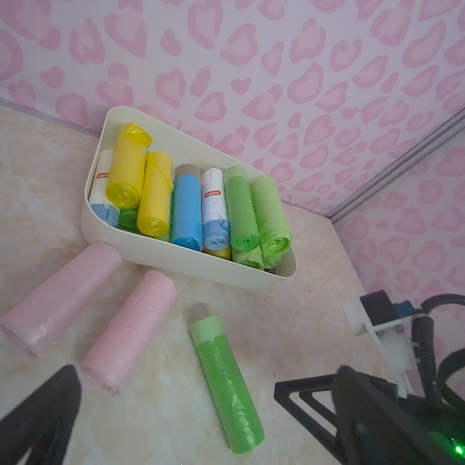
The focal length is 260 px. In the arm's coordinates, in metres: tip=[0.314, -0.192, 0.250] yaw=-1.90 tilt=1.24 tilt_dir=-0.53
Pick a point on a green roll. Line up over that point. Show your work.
Green roll: at (233, 401)
Going straight down, the gripper lands at: (78, 438)
Offset right in the image ≈ 0.157 m
Offset up in the image ≈ 0.038 m
Image right, in the arm's axes = (cos(yaw), sin(yaw)) = (cos(-1.90), sin(-1.90)) = (-0.323, -0.946)
Image up, in the arm's axes = (-sin(yaw), cos(yaw)) = (0.946, -0.323)
Move = offset right × image right + offset up × image up = 0.157 × (-0.323, -0.946) + 0.038 × (0.946, -0.323) = (-0.015, -0.161) m
Goal = tip + move = (0.314, -0.192) + (-0.015, -0.161) = (0.299, -0.353) m
Length of the move = √((-0.015)² + (-0.161)²) = 0.162 m
Lined up before the move (within 0.02 m)? 0.162 ≥ 0.02, so no
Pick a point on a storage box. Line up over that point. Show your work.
Storage box: at (145, 250)
Going straight down, the gripper lands at: (78, 438)
Offset right in the image ≈ 0.018 m
Offset up in the image ≈ 0.186 m
Image right, in the arm's axes = (cos(yaw), sin(yaw)) = (cos(-1.90), sin(-1.90)) = (-0.323, -0.946)
Image up, in the arm's axes = (-sin(yaw), cos(yaw)) = (0.946, -0.323)
Move = offset right × image right + offset up × image up = 0.018 × (-0.323, -0.946) + 0.186 × (0.946, -0.323) = (0.170, -0.077) m
Goal = tip + move = (0.314, -0.192) + (0.170, -0.077) = (0.484, -0.269) m
Length of the move = √(0.170² + (-0.077)²) = 0.187 m
Lined up before the move (within 0.02 m)? 0.187 ≥ 0.02, so no
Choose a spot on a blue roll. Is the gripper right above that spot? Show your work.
Blue roll: at (186, 192)
Going straight down, the gripper lands at: (78, 438)
Offset right in the image ≈ 0.058 m
Offset up in the image ≈ 0.286 m
Image right, in the arm's axes = (cos(yaw), sin(yaw)) = (cos(-1.90), sin(-1.90)) = (-0.323, -0.946)
Image up, in the arm's axes = (-sin(yaw), cos(yaw)) = (0.946, -0.323)
Move = offset right × image right + offset up × image up = 0.058 × (-0.323, -0.946) + 0.286 × (0.946, -0.323) = (0.252, -0.147) m
Goal = tip + move = (0.314, -0.192) + (0.252, -0.147) = (0.566, -0.339) m
Length of the move = √(0.252² + (-0.147)²) = 0.292 m
Lined up (within 0.02 m)? 0.292 ≥ 0.02, so no
